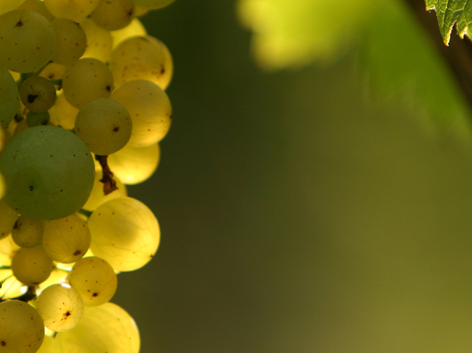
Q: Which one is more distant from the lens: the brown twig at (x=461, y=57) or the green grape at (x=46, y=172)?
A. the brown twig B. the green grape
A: A. the brown twig
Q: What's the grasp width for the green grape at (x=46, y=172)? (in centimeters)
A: 1.4 cm
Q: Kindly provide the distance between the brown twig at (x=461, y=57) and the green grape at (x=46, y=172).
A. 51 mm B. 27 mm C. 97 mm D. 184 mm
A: C. 97 mm
